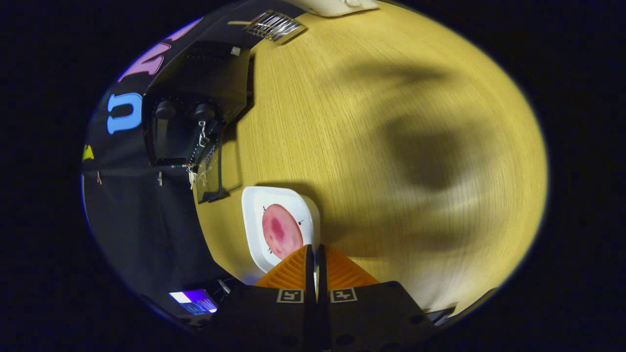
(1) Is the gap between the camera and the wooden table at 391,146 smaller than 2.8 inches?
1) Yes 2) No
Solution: 2
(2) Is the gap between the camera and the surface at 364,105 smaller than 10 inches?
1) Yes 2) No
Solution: 1
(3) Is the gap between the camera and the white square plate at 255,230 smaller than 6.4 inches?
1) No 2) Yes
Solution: 1
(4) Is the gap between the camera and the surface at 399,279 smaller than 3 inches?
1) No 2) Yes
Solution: 1
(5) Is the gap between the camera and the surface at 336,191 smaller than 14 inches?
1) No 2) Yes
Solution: 2
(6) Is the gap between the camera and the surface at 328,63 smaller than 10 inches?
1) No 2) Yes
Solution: 2
